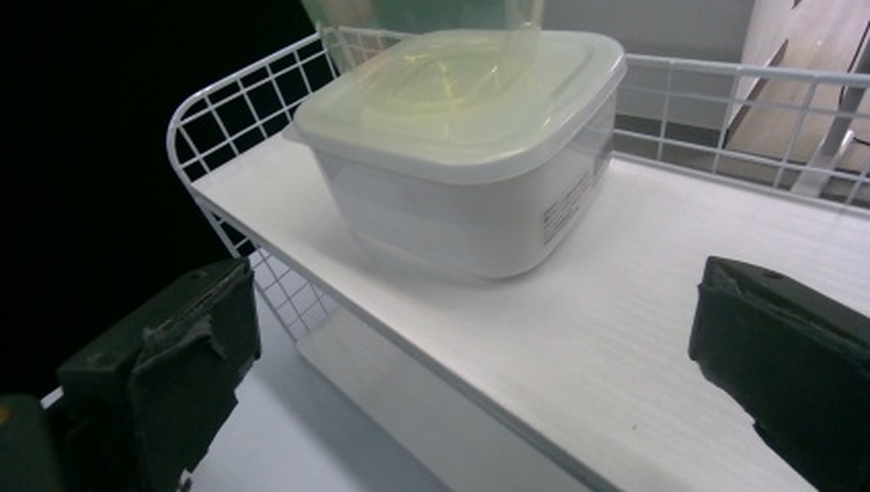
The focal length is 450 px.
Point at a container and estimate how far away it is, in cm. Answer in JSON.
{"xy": [462, 181], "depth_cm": 14.4}
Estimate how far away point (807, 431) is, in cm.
6.6
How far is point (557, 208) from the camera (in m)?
0.17
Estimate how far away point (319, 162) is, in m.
0.20
